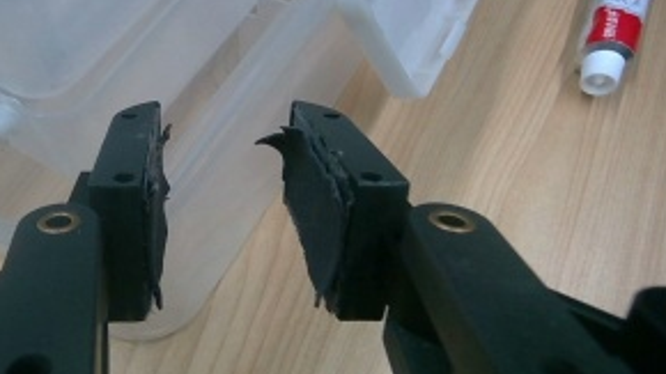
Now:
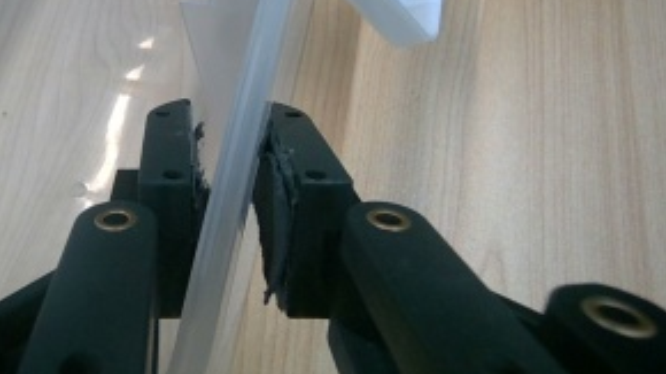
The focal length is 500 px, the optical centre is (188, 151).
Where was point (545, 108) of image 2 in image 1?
[581, 210]
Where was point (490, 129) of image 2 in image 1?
[526, 213]
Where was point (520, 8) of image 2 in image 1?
[580, 124]
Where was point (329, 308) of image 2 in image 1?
on the gripper
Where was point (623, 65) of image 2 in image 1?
[665, 193]
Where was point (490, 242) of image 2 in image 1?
hidden
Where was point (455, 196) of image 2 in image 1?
hidden
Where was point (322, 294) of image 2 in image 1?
on the gripper
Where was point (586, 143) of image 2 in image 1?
[612, 247]
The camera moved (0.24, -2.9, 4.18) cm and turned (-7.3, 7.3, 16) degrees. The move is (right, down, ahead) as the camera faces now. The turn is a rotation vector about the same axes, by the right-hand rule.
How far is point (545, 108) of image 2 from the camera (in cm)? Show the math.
Match in image 1: (581, 210)
Lens distortion: small
Corrected for the turn = (581, 210) rotated by (7.3, -7.3, -16) degrees = (482, 51)
Parallax in x = 482 − 545 = -63 px
Pixels from centre = 482 − 188 = 294 px
Depth = (focal length × move right − pixels from centre × move ahead) / parallax = (500 × 0.24 − 294 × 4.18) / (-63) = (120 − 1228.92) / (-63) = -1108.92 / (-63) = 17.6 cm
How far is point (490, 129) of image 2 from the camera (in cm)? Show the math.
Match in image 1: (526, 213)
Lens distortion: small
Corrected for the turn = (526, 213) rotated by (7.3, -7.3, -16) degrees = (437, 67)
Parallax in y = 67 − 129 = -62 px
Pixels from centre = 67 − 151 = -84 px
Depth = (focal length × move down − pixels from centre × move ahead) / parallax = (500 × (-2.9) − (-84) × 4.18) / (-62) = (-1450 − (-351.12)) / (-62) = -1098.88 / (-62) = 17.7 cm
